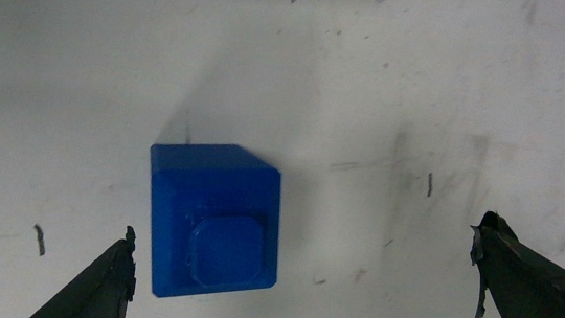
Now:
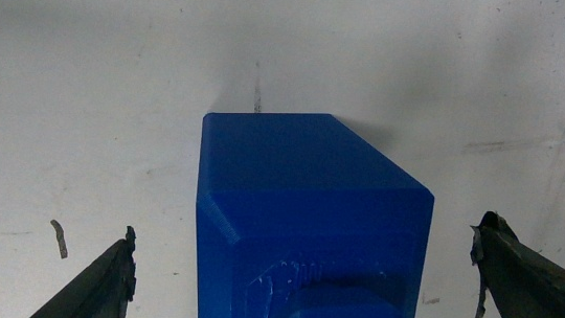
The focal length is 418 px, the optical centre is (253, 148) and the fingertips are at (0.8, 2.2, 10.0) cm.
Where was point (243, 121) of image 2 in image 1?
[178, 148]
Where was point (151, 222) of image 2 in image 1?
[111, 224]
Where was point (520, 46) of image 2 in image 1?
[357, 100]
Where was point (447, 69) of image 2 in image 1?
[313, 114]
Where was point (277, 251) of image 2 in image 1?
[196, 200]
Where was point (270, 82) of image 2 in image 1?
[196, 123]
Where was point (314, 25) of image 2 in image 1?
[224, 87]
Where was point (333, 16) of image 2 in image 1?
[236, 81]
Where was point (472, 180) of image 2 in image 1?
[338, 189]
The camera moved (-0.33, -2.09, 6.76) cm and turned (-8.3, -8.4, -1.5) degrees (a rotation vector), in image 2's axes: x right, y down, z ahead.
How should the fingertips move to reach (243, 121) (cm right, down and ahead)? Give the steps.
In image 1: (178, 148)
Lens distortion: small
With the camera's turn undone = (178, 148) rotated by (8.3, 8.4, 1.5) degrees = (241, 86)
Parallax in y = 86 − 121 = -35 px
Pixels from centre = 86 − 148 = -62 px
Depth = (focal length × move down − pixels from centre × move ahead) ÷ parallax = (418 × (-2.09) − (-62) × 6.76) ÷ (-35) = (-873.62 − (-419.12)) ÷ (-35) = -454.5 ÷ (-35) = 13.0 cm
Right of the camera = (x − centre x) × depth ÷ focal length = (243 − 253) × 13.0 ÷ 418 = -0.3 cm
Down from the camera = (y − centre y) × depth ÷ focal length = (121 − 148) × 13.0 ÷ 418 = -0.8 cm
Offset = (right, down, depth) − fingertips = (-0.3, -0.8, 13.0) − (0.8, 2.2, 10.0) = (-1.1, -3.0, 3.0) cm
Between the fingers? no
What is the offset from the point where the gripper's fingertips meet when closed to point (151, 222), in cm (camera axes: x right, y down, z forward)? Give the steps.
In image 1: (111, 224)
Lens distortion: small
With the camera's turn undone = (111, 224) rotated by (8.3, 8.4, 1.5) degrees = (177, 158)
Parallax in y = 158 − 222 = -64 px
Pixels from centre = 158 − 148 = 10 px
Depth = (focal length × move down − pixels from centre × move ahead) ÷ parallax = (418 × (-2.09) − 10 × 6.76) ÷ (-64) = (-873.62 − 67.6) ÷ (-64) = -941.22 ÷ (-64) = 14.7 cm
Right of the camera = (x − centre x) × depth ÷ focal length = (151 − 253) × 14.7 ÷ 418 = -3.6 cm
Down from the camera = (y − centre y) × depth ÷ focal length = (222 − 148) × 14.7 ÷ 418 = 2.6 cm
Offset = (right, down, depth) − fingertips = (-3.6, 2.6, 14.7) − (0.8, 2.2, 10.0) = (-4.4, 0.4, 4.7) cm
Between the fingers? no
